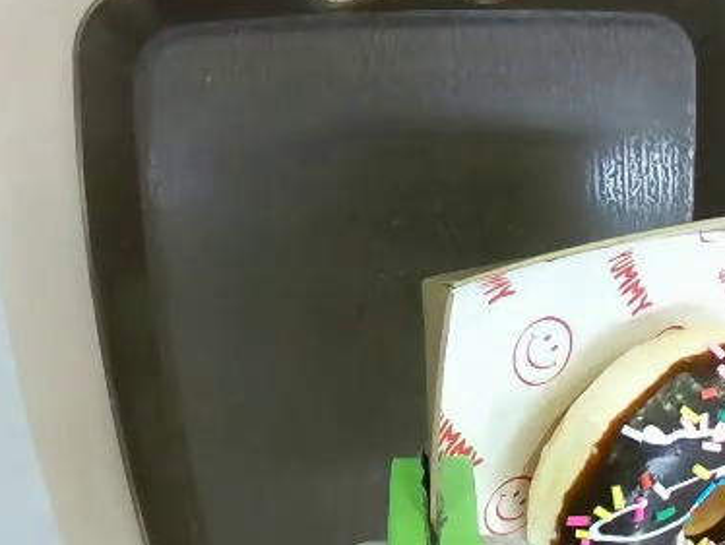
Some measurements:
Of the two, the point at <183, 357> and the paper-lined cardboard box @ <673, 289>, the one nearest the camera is the paper-lined cardboard box @ <673, 289>.
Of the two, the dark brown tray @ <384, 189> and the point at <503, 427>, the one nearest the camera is the point at <503, 427>.
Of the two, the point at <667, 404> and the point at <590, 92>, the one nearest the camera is the point at <667, 404>.
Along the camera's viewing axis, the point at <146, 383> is 0.327 m out.
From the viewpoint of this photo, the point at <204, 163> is 0.307 m away.
